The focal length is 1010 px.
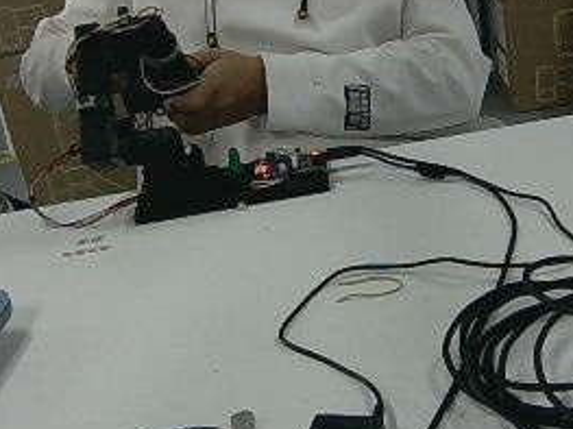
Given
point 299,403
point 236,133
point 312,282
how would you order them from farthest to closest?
point 236,133
point 312,282
point 299,403

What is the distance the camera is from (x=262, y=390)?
28.60 inches

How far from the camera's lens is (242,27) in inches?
51.05

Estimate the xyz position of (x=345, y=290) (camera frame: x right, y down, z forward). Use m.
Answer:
(0.048, 0.062, 0.829)

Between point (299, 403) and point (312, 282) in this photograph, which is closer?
point (299, 403)

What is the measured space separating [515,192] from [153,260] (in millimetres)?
339

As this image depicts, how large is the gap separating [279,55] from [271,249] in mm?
389

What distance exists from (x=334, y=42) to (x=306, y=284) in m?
0.521

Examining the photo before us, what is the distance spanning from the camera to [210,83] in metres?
1.163

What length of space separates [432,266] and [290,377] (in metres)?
0.172

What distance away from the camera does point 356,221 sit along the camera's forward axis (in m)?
0.933

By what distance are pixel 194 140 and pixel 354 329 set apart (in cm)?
49.1

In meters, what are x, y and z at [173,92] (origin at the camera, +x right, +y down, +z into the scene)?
(-0.121, -0.131, 1.092)

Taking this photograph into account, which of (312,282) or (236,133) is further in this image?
(236,133)

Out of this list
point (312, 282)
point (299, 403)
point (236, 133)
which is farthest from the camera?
point (236, 133)

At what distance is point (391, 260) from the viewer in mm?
859

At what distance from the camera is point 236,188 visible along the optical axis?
1.018 metres

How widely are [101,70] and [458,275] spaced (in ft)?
1.461

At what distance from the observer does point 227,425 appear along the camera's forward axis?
27.38 inches

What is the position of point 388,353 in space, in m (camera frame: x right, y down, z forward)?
(0.075, 0.101, 0.739)

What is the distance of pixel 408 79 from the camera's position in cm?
125.3

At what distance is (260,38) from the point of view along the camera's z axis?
1.294m
